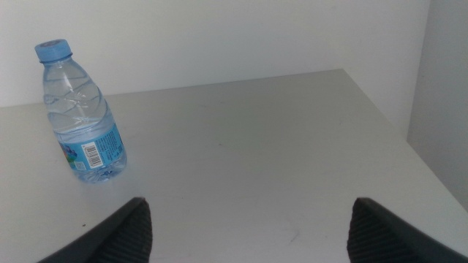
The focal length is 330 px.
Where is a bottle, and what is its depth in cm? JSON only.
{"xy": [80, 114], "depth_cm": 35.6}
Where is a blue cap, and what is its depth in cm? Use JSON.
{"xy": [53, 50], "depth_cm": 33.1}
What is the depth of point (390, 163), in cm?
37.6
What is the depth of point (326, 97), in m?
0.529
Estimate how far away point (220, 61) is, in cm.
60.4
